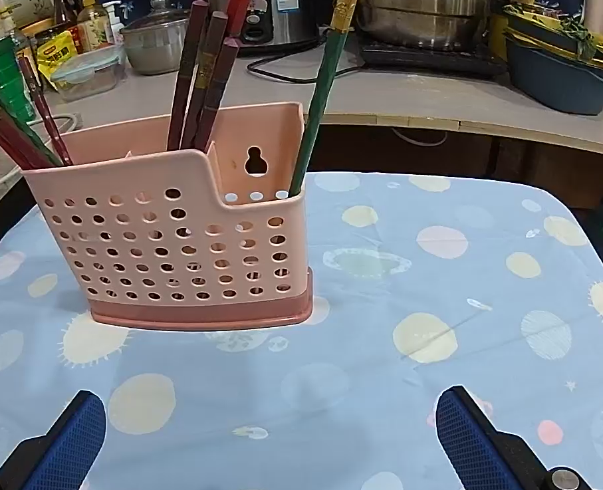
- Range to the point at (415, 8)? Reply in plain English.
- Roughly 604 mm.
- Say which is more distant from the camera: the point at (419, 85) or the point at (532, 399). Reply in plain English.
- The point at (419, 85) is further.
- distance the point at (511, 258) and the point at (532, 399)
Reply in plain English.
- That's roughly 145 mm.
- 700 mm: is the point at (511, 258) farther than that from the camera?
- Nope
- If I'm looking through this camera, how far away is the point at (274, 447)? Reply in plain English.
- About 222 mm.
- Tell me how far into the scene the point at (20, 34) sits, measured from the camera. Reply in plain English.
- It's about 684 mm away.
